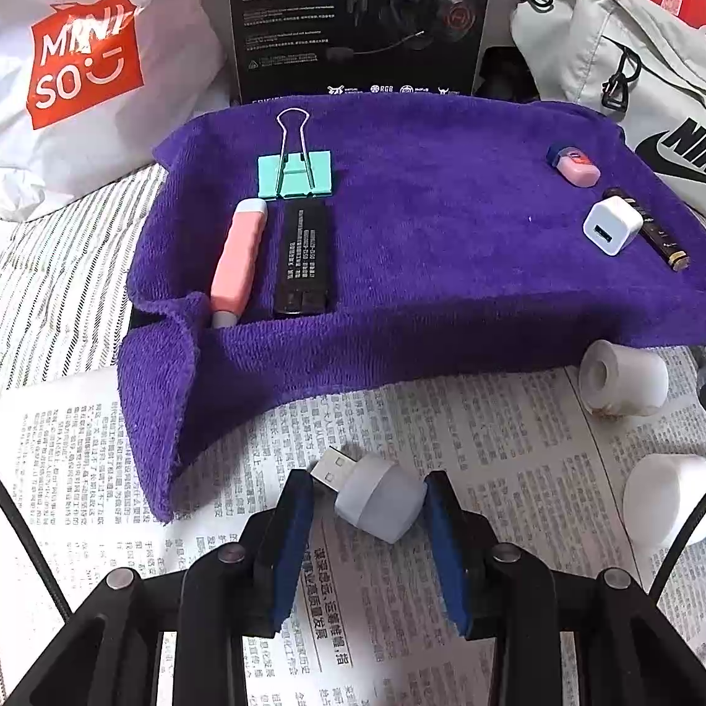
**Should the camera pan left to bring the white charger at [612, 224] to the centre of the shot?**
No.

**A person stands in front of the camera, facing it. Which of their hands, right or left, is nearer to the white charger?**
Left.

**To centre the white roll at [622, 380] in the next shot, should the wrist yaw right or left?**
Right.

